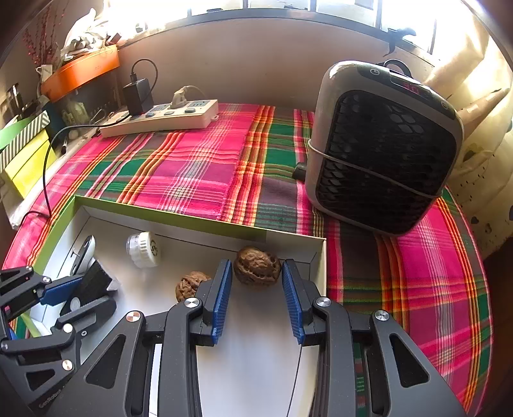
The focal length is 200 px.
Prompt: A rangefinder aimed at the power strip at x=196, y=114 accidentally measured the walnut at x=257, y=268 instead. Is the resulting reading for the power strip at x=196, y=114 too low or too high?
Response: too low

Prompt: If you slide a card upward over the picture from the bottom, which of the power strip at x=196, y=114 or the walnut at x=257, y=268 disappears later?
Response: the power strip

